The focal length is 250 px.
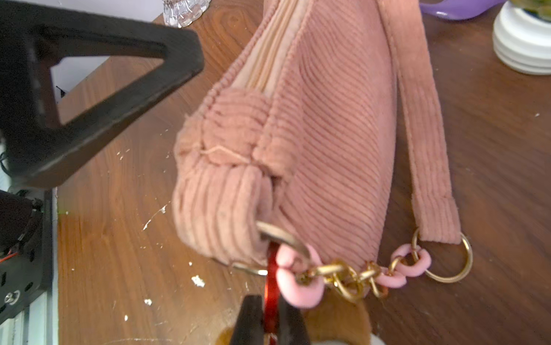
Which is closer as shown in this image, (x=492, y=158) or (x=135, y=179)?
(x=492, y=158)

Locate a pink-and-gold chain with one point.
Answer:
[348,278]

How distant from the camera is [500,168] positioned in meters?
0.18

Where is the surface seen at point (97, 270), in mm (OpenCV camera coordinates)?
(-192, 98, 258)

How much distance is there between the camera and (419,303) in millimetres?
162

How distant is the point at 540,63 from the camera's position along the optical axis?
18.2 centimetres

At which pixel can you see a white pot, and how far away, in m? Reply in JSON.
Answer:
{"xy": [547, 26], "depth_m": 0.166}

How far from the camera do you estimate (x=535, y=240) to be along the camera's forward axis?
15.4 centimetres

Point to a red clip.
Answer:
(271, 275)

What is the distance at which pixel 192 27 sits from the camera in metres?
0.42

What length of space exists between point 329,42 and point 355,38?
0.02 metres

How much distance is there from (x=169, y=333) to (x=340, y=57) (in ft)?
0.74

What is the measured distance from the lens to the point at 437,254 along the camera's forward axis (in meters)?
0.17

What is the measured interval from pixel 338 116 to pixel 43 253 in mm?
363

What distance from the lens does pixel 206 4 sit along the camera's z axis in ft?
1.41

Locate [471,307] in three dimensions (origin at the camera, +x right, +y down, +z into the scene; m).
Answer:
(0.111, 0.072, 0.151)

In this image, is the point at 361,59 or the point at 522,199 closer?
the point at 361,59

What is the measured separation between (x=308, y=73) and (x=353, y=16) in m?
0.05

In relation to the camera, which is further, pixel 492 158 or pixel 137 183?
pixel 137 183

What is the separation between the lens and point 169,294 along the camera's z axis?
0.22 metres

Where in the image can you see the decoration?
(352, 341)
